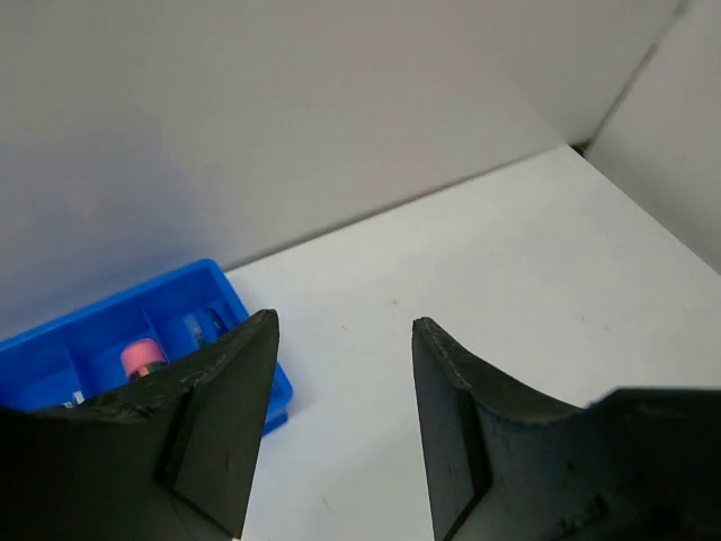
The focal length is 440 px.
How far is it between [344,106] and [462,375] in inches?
17.68

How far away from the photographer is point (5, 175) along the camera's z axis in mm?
350

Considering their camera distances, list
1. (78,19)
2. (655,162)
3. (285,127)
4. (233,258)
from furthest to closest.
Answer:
(655,162) > (233,258) > (285,127) > (78,19)

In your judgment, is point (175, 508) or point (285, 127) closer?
point (175, 508)

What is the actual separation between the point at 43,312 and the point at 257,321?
0.478 metres

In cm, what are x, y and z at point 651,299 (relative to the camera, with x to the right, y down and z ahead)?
(45.0, 3.8, 67.7)

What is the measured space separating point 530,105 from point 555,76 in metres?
0.052

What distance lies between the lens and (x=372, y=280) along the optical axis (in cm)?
62.8

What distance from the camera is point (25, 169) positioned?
35.6 cm

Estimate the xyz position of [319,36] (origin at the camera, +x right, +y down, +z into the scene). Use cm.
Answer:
(-3.8, -21.9, 40.5)

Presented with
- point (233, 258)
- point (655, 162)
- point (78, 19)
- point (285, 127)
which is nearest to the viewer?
point (78, 19)

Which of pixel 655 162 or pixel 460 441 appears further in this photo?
pixel 655 162

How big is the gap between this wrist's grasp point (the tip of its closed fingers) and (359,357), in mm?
418

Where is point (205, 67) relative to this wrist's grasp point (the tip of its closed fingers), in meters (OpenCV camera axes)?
(-0.125, -0.192, 0.221)

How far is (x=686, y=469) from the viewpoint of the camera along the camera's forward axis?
31mm

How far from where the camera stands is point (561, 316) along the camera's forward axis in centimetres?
63.7

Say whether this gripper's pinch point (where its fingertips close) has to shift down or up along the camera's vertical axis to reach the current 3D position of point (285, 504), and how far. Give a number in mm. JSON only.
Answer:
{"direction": "down", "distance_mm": 220}

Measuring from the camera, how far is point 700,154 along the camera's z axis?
739mm

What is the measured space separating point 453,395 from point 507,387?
1.2 cm

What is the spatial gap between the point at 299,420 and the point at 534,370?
0.312 metres

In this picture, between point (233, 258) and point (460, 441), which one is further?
point (233, 258)

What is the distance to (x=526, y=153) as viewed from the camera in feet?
2.641

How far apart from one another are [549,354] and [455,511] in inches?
22.58

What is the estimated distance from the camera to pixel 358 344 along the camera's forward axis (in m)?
0.568

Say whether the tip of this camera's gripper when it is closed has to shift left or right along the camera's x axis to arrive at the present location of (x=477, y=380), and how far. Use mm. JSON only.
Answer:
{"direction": "right", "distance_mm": 29}

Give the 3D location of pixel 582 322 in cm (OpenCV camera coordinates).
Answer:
(32.1, 6.9, 63.5)

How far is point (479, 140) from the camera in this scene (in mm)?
687
